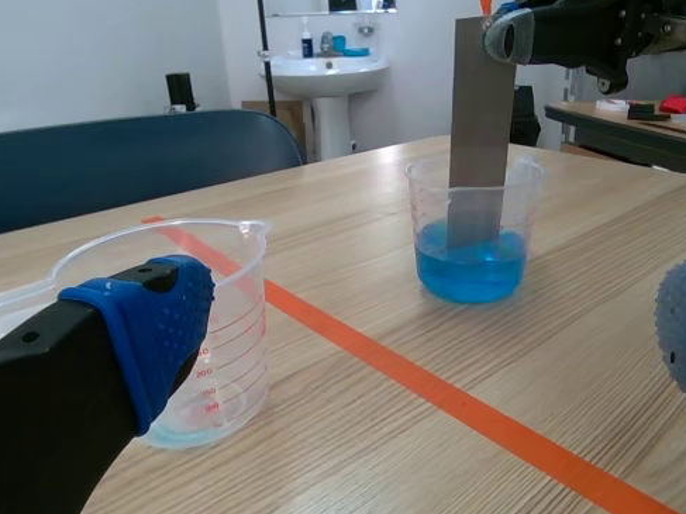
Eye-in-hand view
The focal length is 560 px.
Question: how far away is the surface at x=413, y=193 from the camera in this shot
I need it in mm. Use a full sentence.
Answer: The surface at x=413, y=193 is at a depth of 373 millimeters.

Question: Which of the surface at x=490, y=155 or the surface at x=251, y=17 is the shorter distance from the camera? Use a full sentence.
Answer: Of the surface at x=490, y=155 and the surface at x=251, y=17, the lower depth value goes to the surface at x=490, y=155.

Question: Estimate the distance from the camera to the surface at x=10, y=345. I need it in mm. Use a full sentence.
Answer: Relative to the camera, the surface at x=10, y=345 sits at a depth of 73 millimeters.

